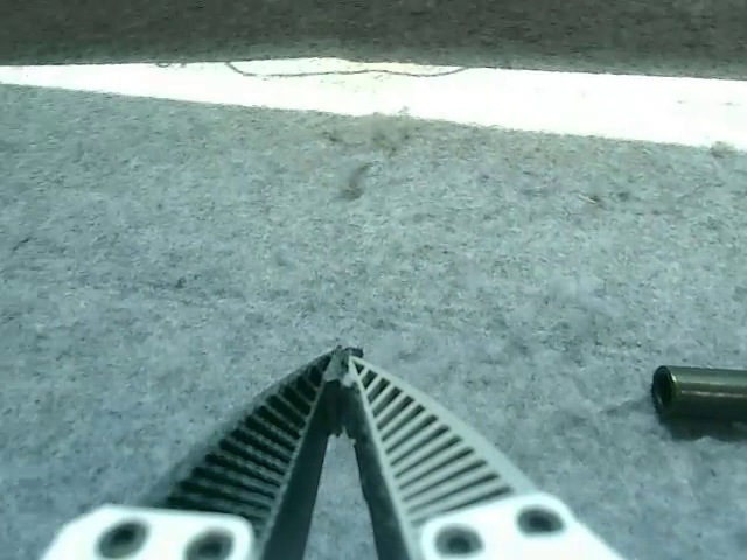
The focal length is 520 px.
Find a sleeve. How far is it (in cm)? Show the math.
Location: (700, 393)
Endpoints: (698, 418), (701, 367)
Span in the image = √((701 - 698)² + (418 - 367)²) = 51 px
Real span ≈ 1.8 cm
Depth = focal length × real span / span in the image = 520 × 1.8 / 51 = 18.4 cm
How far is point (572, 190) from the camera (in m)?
0.264
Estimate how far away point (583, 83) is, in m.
0.317
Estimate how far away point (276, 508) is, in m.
0.083
